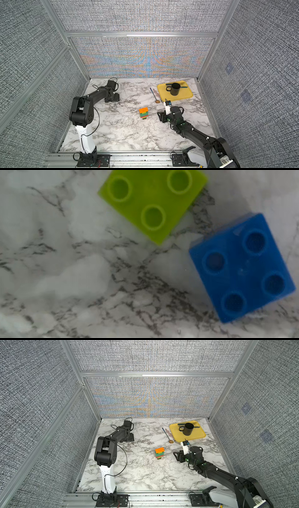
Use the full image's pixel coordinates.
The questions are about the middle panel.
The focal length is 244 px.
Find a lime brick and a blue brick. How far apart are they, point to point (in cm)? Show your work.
Lime brick: at (153, 184), depth ≈ 9.3 cm
Blue brick: at (241, 267), depth ≈ 9.3 cm
Gap across the image ≈ 4.5 cm
Depth gap = 9.3 − 9.3 = 0.0 cm
Straight-line distance = √(gap across the image² + depth gap²) = √(4.5² + 0.0²) = 4.5 cm
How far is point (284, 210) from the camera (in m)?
0.106
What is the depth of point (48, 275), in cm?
11.7
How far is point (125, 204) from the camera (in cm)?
9.4
